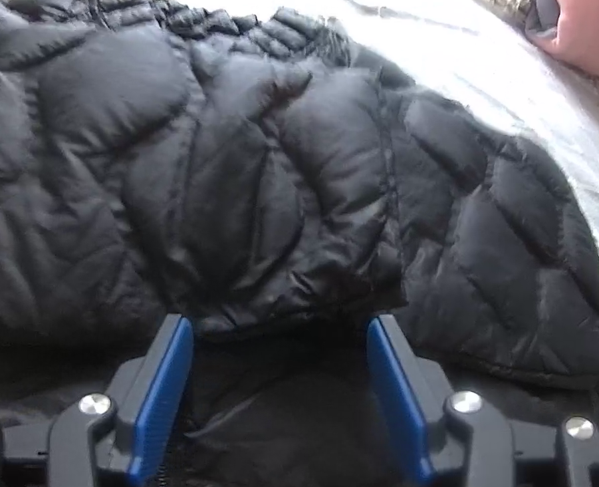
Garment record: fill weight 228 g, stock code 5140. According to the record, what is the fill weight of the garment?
The garment's fill weight is 228 g.
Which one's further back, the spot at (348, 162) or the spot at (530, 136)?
The spot at (530, 136).
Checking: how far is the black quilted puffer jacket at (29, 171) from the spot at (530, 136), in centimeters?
38.9 centimeters.
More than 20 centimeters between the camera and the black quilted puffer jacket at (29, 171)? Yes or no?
No.
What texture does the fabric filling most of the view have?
Puffy, quilted with stitched sections
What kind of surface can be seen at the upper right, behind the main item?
A bright, whitish surface
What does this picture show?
A black gripper with blue pads is positioned over a black quilted puffer garment lying on a pale surface.
